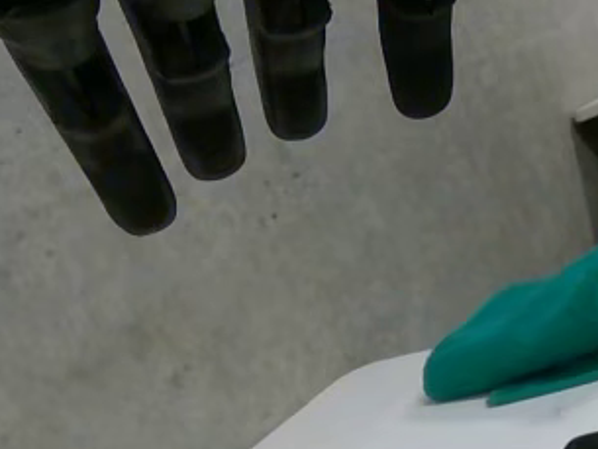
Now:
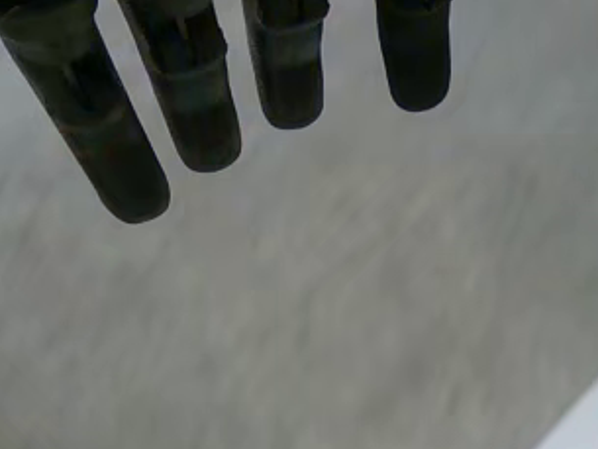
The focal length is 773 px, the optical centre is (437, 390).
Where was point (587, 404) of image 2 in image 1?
[319, 406]
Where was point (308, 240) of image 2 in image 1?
[29, 165]
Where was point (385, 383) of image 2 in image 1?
[98, 346]
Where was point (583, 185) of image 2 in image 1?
[348, 185]
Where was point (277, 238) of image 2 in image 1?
out of view
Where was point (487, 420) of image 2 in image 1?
[210, 407]
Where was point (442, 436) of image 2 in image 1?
[156, 416]
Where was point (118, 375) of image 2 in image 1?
out of view
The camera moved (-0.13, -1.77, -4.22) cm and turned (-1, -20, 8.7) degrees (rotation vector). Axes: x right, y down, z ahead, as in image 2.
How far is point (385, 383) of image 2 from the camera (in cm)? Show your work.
Same point in image 1: (98, 346)
Lens distortion: small
With the camera's turn undone = (98, 346) rotated by (1, 20, -8.7) degrees = (383, 365)
Shift in y = 365 - 383 = -18 px
Pixels from centre = 365 - 390 = -25 px
Depth = (focal length * move down - pixels from centre * move ahead) / shift = (773 * (-1.77) - (-25) * (-4.22)) / (-18) = (-1368.21 - 105.5) / (-18) = -1473.71 / (-18) = 81.9 cm
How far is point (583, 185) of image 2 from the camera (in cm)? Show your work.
Same point in image 1: (348, 185)
Lens distortion: small
With the camera's turn undone = (348, 185) rotated by (1, 20, -8.7) degrees = (589, 163)
Shift in y = 163 - 185 = -22 px
Pixels from centre = 163 - 390 = -227 px
Depth = (focal length * move down - pixels from centre * move ahead) / shift = (773 * (-1.77) - (-227) * (-4.22)) / (-22) = (-1368.21 - 957.94) / (-22) = -2326.15 / (-22) = 105.7 cm
